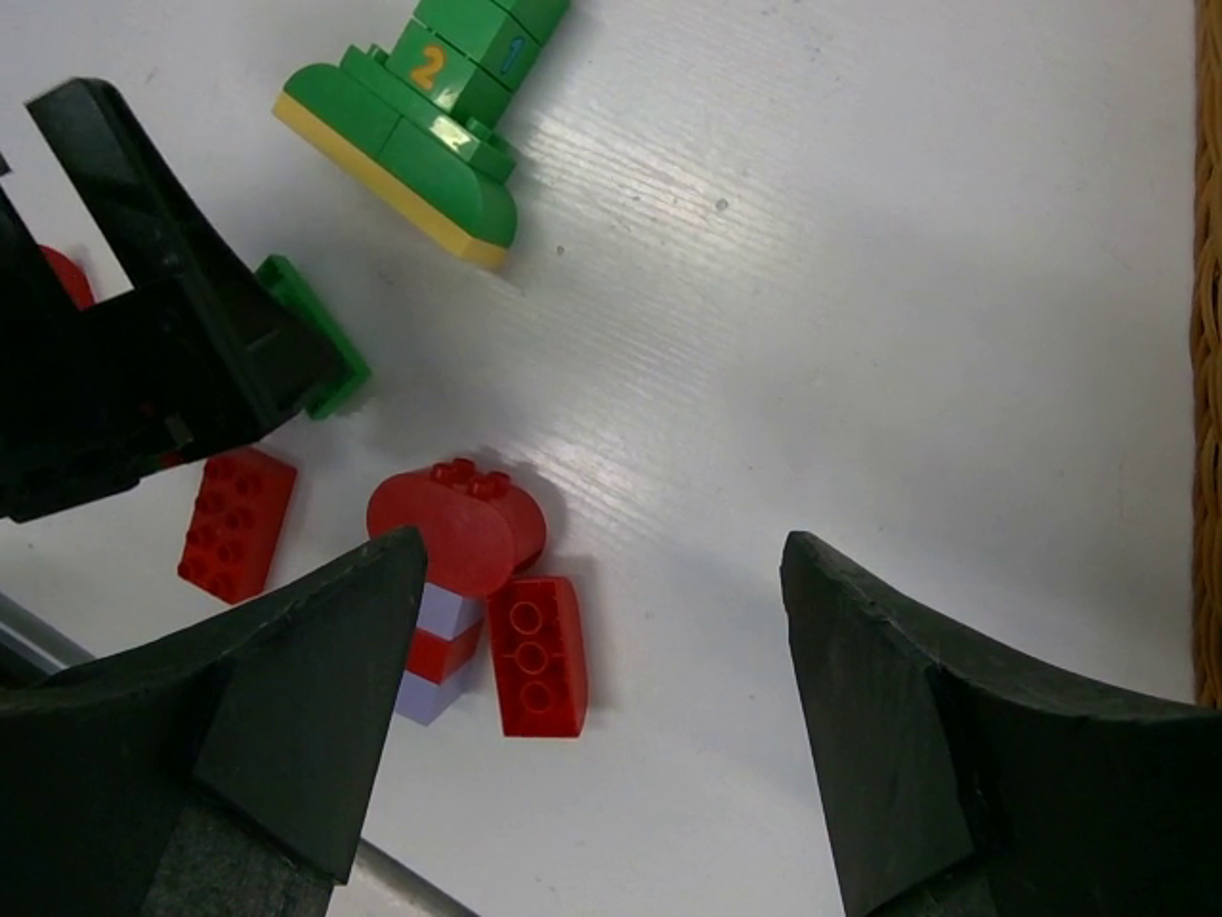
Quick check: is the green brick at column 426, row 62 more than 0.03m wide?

no

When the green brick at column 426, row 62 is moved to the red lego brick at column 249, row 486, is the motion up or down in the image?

down

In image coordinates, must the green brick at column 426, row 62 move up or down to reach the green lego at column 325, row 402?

down

